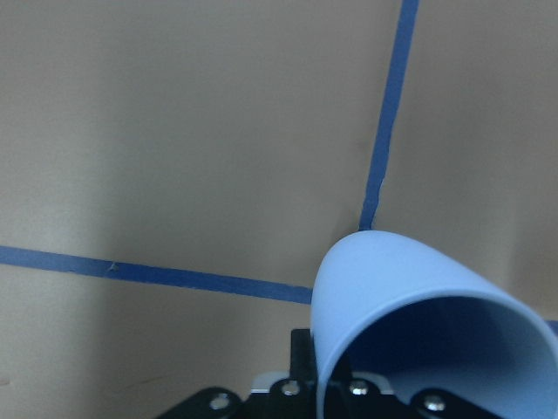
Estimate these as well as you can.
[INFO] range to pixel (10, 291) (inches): 9
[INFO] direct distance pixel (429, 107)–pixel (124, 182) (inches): 7
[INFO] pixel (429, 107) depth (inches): 9
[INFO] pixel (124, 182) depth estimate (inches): 9
